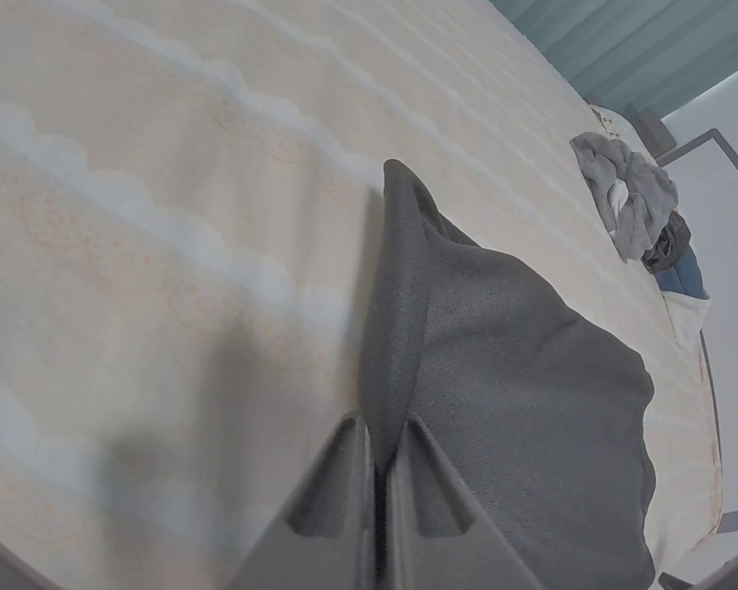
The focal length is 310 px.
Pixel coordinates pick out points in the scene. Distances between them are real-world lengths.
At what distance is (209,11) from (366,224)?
0.155 meters

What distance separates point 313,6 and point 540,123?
1.131ft

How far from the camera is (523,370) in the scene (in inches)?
5.92

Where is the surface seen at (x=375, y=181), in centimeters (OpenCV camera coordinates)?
(0.3, -5.6, 14.8)

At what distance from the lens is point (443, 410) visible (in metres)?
0.121

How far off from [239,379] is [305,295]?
0.037m

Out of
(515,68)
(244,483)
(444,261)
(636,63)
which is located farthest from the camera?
(636,63)

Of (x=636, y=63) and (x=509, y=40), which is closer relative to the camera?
(x=509, y=40)

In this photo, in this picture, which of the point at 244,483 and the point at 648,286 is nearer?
the point at 244,483

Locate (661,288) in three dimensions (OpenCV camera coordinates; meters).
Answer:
(0.628, 0.005, 0.518)

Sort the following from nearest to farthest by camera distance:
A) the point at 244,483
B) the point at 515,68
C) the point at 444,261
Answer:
the point at 244,483 → the point at 444,261 → the point at 515,68

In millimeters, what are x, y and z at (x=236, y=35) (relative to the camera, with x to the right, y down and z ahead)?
(-74, -137, 127)

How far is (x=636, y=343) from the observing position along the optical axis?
312 millimetres

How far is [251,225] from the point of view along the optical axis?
0.355 ft

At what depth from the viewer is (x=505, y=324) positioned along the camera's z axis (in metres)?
0.147

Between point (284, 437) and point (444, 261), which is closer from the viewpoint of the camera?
point (284, 437)

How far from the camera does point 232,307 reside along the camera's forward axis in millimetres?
97

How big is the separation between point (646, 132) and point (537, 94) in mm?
1254

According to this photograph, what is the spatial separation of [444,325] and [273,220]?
81 millimetres

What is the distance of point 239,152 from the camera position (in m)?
0.113

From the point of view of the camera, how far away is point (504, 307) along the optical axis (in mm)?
147

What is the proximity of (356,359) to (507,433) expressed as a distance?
0.274 feet

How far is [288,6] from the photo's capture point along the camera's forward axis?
0.516 feet
